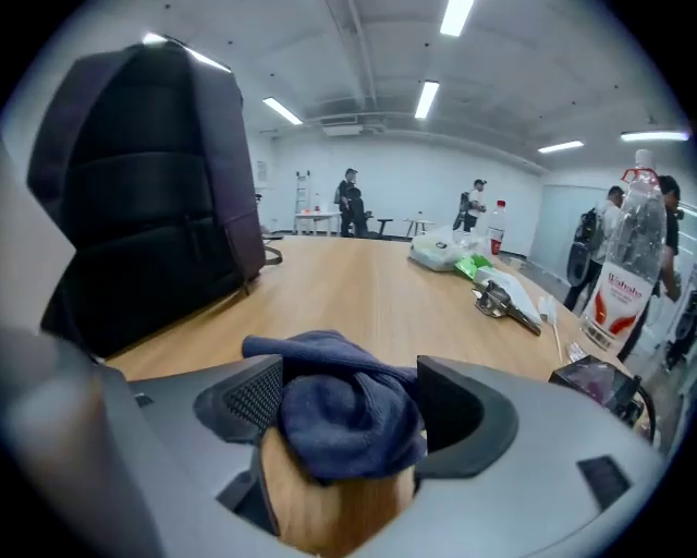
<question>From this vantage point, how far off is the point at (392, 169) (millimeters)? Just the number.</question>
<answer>3670</answer>
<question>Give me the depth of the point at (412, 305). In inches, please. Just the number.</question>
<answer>10.7</answer>
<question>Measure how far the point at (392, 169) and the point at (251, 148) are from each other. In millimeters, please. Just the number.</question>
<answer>3707</answer>
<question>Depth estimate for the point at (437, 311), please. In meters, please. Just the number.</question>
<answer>0.255</answer>
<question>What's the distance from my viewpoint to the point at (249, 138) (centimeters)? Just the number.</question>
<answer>312.6</answer>
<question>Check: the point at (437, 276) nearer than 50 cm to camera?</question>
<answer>yes</answer>
